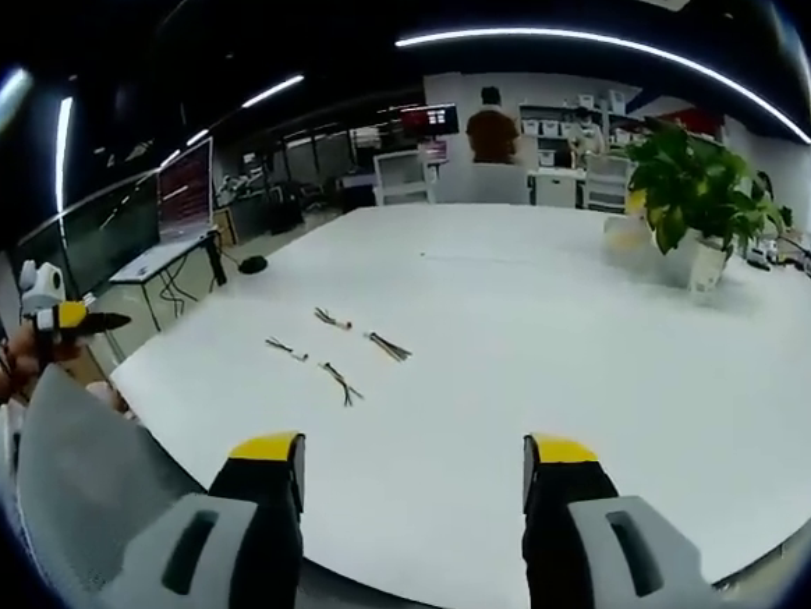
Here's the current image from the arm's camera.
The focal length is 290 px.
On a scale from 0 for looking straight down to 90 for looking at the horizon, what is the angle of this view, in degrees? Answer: 61
